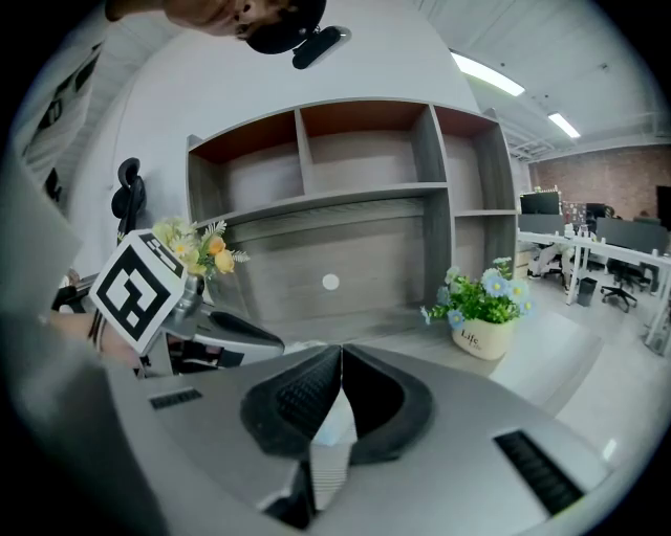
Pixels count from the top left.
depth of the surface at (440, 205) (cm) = 32.2
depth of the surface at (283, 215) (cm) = 40.5
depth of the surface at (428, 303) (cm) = 44.9
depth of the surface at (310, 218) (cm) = 41.1
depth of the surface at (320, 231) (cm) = 42.9
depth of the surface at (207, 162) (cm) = 32.4
